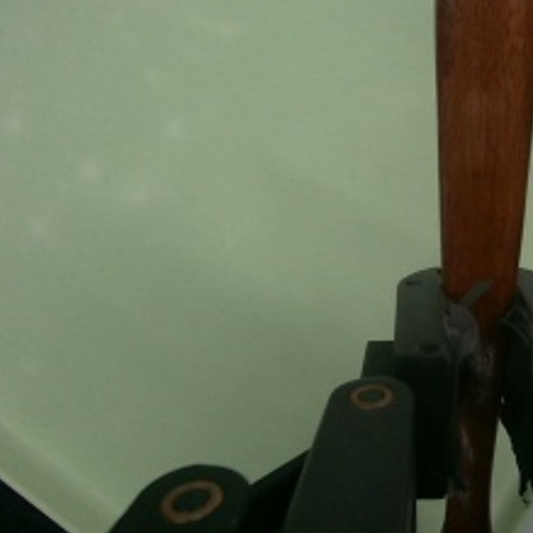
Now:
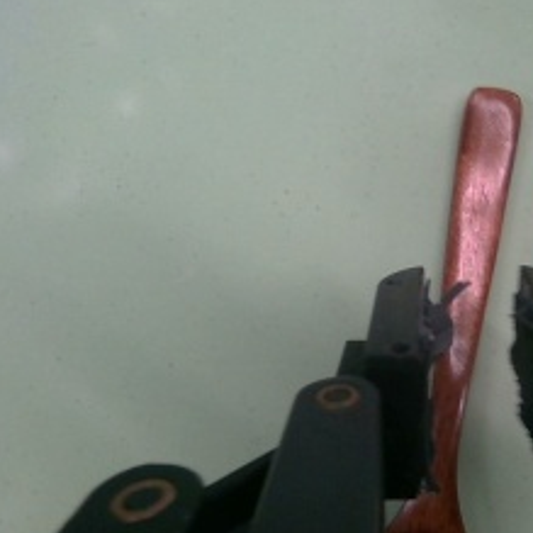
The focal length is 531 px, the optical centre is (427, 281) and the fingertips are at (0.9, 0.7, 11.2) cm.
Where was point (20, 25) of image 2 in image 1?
[96, 77]
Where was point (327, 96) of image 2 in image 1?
[318, 110]
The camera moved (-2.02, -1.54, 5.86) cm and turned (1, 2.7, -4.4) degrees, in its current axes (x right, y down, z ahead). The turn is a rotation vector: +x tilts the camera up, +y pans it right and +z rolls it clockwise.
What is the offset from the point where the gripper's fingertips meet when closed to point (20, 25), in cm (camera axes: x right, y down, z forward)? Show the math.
Same point in image 1: (96, 77)
Lens distortion: small
With the camera's turn undone = (96, 77) rotated by (-1, -2.7, 4.4) degrees = (80, 55)
Disparity in x = 80 − 20 = 60 px
Pixels from centre = 80 − 427 = -347 px
Depth = (focal length × move right − pixels from centre × move ahead) ÷ disparity = (531 × (-2.02) − (-347) × 5.86) ÷ 60 = (-1072.62 − (-2033.42)) ÷ 60 = 960.8 ÷ 60 = 16.0 cm
Right of the camera ≈ -12.4 cm
Down from the camera ≈ -7.8 cm
Offset = (right, down, depth) − fingertips = (-12.4, -7.8, 16.0) − (0.9, 0.7, 11.2) = (-13.3, -8.5, 4.8) cm
Between the fingers? no
